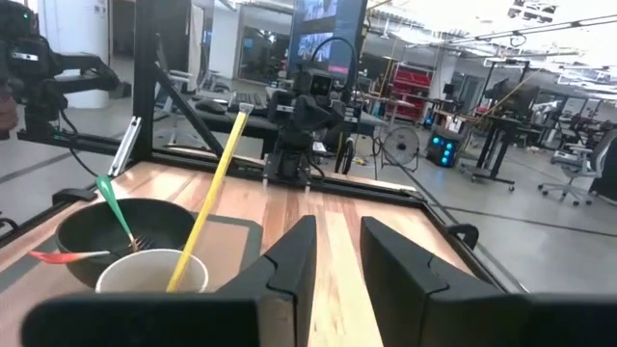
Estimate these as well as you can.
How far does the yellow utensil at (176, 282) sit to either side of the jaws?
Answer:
13.1 centimeters left or so.
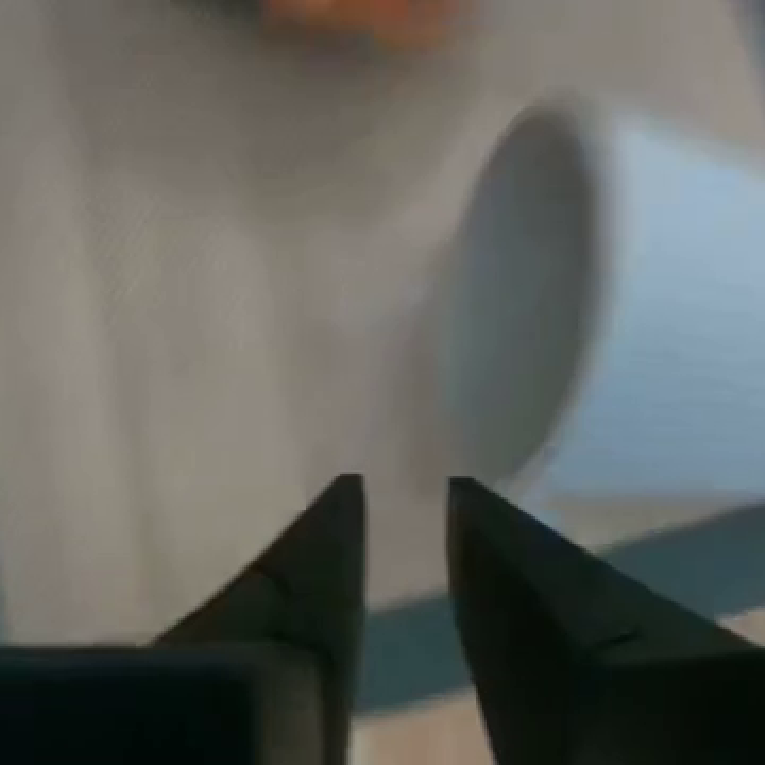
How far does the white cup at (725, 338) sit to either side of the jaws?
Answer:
5.3 centimeters right or so.
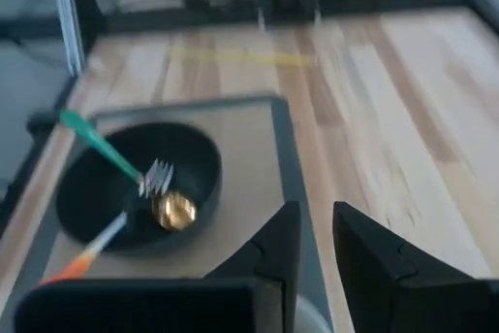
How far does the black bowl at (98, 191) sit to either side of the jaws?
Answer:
20.1 centimeters left or so.
